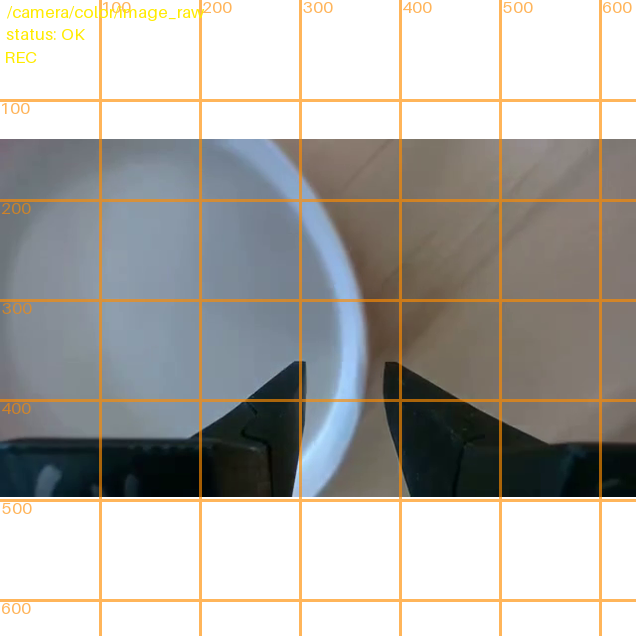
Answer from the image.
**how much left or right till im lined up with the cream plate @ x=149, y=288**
7.9 centimetres to the left

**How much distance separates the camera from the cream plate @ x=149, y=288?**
About 12.9 centimetres

